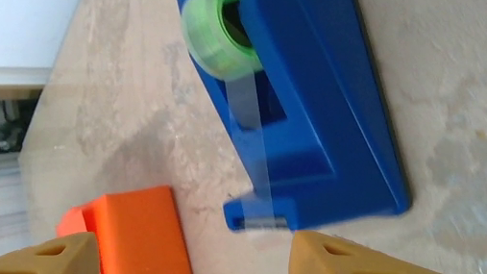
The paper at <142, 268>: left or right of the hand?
Left.

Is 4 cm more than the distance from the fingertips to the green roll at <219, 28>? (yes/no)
No.

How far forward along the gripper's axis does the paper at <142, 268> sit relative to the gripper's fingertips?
Roughly 136 mm.

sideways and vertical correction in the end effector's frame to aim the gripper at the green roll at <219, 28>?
Right 9 mm, up 34 mm.

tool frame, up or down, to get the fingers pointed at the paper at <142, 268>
Down.

